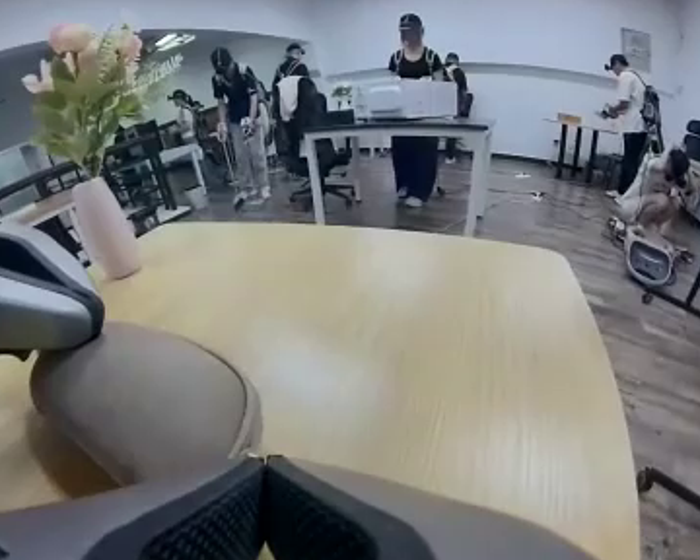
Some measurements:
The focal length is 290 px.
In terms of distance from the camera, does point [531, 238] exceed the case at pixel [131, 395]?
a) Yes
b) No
a
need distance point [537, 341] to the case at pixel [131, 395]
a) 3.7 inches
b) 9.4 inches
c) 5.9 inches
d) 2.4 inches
b
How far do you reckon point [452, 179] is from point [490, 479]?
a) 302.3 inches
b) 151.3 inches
b
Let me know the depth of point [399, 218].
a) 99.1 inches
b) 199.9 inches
a
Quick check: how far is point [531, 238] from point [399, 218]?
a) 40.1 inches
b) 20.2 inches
a
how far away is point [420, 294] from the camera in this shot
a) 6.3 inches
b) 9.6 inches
b
